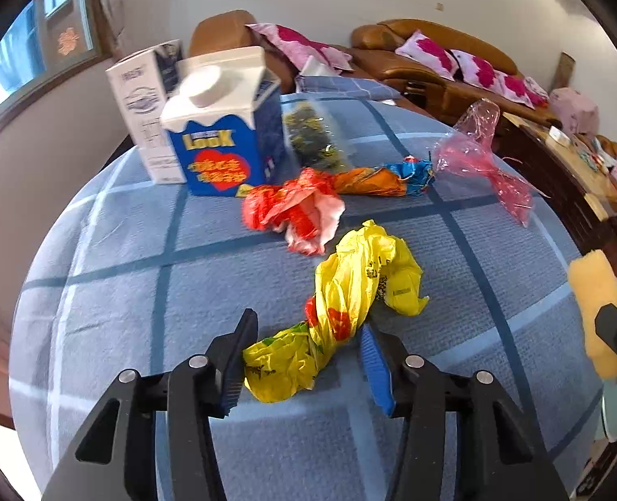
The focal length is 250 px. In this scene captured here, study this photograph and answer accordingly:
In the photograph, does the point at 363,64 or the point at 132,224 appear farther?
the point at 363,64

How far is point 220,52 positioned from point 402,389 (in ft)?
0.685

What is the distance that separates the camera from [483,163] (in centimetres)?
15.4

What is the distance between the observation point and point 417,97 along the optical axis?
4.280 feet

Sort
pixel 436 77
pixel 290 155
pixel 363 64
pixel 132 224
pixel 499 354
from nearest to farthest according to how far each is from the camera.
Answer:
pixel 499 354 → pixel 132 224 → pixel 290 155 → pixel 436 77 → pixel 363 64

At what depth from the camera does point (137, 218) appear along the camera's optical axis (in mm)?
180

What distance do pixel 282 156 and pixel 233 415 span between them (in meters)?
0.198

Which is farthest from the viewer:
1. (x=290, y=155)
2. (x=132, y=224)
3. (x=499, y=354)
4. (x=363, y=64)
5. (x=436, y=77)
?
(x=363, y=64)

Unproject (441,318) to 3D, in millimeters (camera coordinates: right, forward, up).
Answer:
(77, 126, -39)

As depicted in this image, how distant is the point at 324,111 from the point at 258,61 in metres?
0.119

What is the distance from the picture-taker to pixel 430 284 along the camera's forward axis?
14.0cm

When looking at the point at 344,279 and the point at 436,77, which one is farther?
the point at 436,77

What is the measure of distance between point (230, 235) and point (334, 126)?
14.4 centimetres

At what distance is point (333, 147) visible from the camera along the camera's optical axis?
0.206 meters

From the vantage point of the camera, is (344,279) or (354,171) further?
(354,171)

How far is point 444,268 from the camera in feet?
0.478

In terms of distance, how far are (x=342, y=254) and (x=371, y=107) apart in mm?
249

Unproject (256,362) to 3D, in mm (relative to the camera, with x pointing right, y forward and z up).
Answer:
(-20, 88, -43)

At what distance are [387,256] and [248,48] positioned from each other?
156 millimetres

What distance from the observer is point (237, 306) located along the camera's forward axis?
135 mm

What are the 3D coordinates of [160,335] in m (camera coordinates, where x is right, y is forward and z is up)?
(-0.088, 0.123, -0.050)

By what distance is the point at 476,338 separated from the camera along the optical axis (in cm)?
11.6

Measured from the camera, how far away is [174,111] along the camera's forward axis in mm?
132
